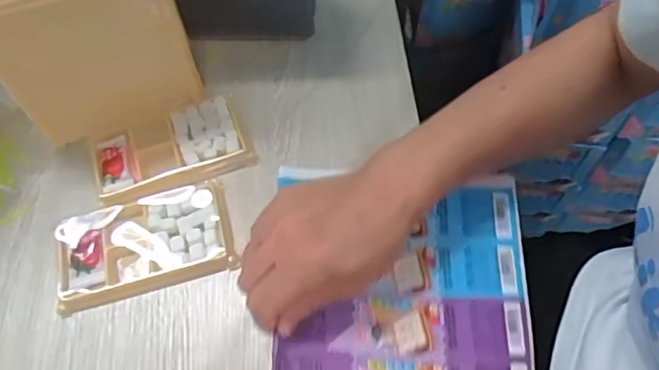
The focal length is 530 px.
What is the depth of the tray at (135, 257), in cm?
41.7
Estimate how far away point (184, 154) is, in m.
0.449
